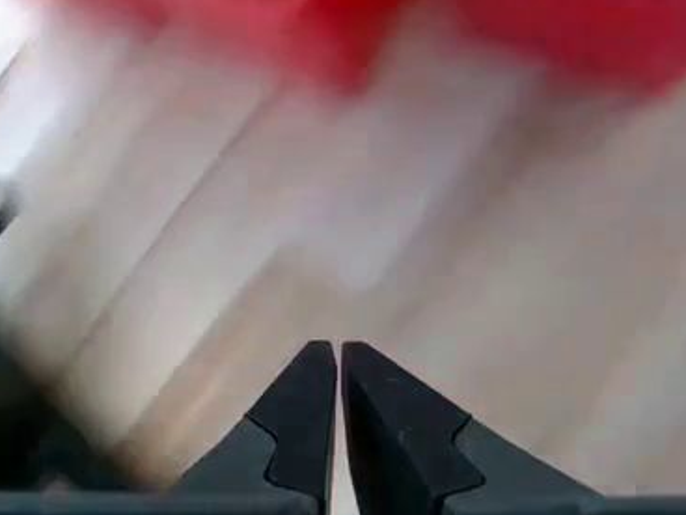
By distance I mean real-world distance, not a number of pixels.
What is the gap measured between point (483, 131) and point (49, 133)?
0.213m

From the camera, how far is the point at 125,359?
26.6cm

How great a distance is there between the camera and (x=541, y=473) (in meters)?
0.064

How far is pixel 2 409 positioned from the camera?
0.799 feet

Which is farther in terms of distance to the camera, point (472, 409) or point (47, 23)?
point (47, 23)

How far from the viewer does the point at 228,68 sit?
0.286 metres

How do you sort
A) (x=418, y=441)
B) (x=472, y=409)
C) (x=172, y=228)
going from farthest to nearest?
(x=172, y=228)
(x=472, y=409)
(x=418, y=441)

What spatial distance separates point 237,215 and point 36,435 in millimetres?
132

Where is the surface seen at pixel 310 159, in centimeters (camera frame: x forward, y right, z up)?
(26.9, -1.5, 4.4)

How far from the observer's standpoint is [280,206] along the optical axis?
0.267m

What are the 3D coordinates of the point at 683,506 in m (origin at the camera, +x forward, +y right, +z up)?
(0.037, 0.020, -0.015)

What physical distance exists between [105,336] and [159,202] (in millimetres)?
67

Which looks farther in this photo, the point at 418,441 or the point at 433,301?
the point at 433,301

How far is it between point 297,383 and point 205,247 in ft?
0.640

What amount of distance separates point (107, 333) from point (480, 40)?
0.210m

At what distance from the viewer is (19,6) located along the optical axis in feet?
1.046

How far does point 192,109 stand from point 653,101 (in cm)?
19.7

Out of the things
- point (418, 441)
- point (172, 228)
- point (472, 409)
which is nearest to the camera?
point (418, 441)

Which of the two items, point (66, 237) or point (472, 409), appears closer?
point (472, 409)

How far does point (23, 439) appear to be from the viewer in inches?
9.25

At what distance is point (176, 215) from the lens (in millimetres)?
275

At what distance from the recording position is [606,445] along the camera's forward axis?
0.230 meters

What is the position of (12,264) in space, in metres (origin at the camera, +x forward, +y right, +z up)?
(0.286, -0.165, -0.003)
